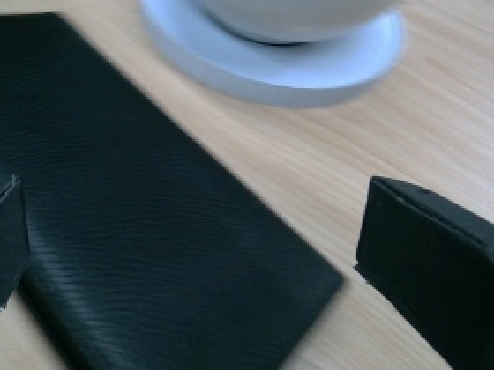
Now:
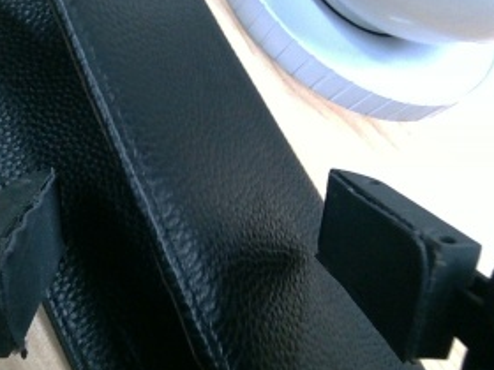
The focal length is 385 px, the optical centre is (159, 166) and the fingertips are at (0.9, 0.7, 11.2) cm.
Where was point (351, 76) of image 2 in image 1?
[270, 80]
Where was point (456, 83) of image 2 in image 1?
[369, 63]
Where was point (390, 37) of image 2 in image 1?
[301, 44]
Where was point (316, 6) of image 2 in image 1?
[228, 38]
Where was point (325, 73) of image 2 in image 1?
[249, 84]
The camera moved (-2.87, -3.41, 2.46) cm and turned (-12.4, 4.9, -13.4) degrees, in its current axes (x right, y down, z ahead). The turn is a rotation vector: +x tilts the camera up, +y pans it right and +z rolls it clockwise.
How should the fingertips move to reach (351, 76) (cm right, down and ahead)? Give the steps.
Match in image 1: (270, 80)
Lens distortion: small
Without the rotation = (270, 80) rotated by (12.4, -4.9, 13.4) degrees = (269, 17)
Parallax in x = 269 - 351 = -82 px
Pixels from centre = 269 - 159 = 110 px
Depth = (focal length × move right - pixels from centre × move ahead) / parallax = (385 × (-2.87) - 110 × 2.46) / (-82) = (-1104.95 - 270.6) / (-82) = -1375.55 / (-82) = 16.8 cm
Right of the camera = (x - centre x) × depth / focal length = (351 - 159) × 16.8 / 385 = 8.4 cm
Down from the camera = (y - centre y) × depth / focal length = (76 - 166) × 16.8 / 385 = -3.9 cm
From the fingertips = (right, down, depth) - fingertips = (8.4, -3.9, 16.8) - (0.9, 0.7, 11.2) = (7.5, -4.6, 5.6) cm
Between the fingers? no
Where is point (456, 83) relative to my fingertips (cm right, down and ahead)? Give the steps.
Match in image 1: (369, 63)
Lens distortion: small
Without the rotation = (369, 63) rotated by (12.4, -4.9, 13.4) degrees = (369, 26)
Parallax in x = 369 - 456 = -87 px
Pixels from centre = 369 - 159 = 210 px
Depth = (focal length × move right - pixels from centre × move ahead) / parallax = (385 × (-2.87) - 210 × 2.46) / (-87) = (-1104.95 - 516.6) / (-87) = -1621.55 / (-87) = 18.6 cm
Right of the camera ≈ 14.5 cm
Down from the camera ≈ -4.1 cm
From the fingertips = (right, down, depth) - fingertips = (14.5, -4.1, 18.6) - (0.9, 0.7, 11.2) = (13.6, -4.8, 7.4) cm
Between the fingers? no
